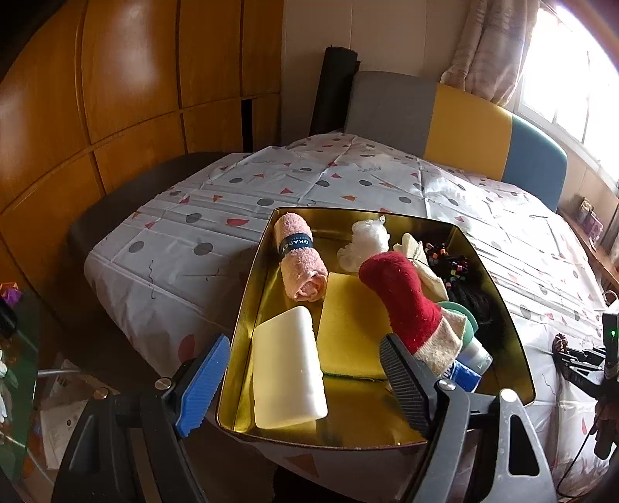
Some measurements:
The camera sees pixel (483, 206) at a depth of 20.6 inches.
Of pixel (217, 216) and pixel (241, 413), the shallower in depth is pixel (241, 413).
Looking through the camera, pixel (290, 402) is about 6.0 inches away.
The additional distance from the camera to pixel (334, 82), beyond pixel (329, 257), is 22.5 inches.
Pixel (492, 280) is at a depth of 8.7 inches.
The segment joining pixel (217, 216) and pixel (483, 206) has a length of 26.9 inches.
